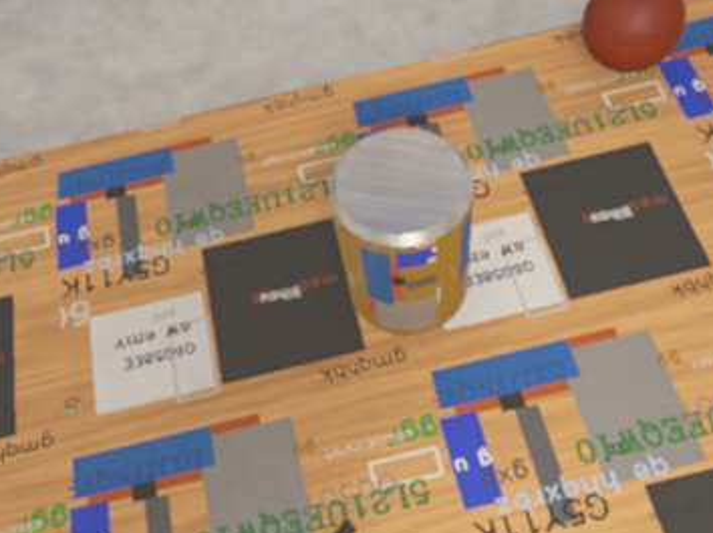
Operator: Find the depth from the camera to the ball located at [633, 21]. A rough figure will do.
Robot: ~51 cm
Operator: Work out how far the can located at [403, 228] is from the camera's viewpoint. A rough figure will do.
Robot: ~39 cm
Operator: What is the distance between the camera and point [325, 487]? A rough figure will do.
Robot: ~43 cm
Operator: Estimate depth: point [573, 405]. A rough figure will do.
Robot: ~44 cm
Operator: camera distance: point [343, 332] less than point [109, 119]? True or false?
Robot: True
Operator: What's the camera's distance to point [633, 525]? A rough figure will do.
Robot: ~41 cm
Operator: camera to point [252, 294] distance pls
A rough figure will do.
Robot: ~50 cm
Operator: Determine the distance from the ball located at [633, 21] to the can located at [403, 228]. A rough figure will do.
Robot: ~24 cm
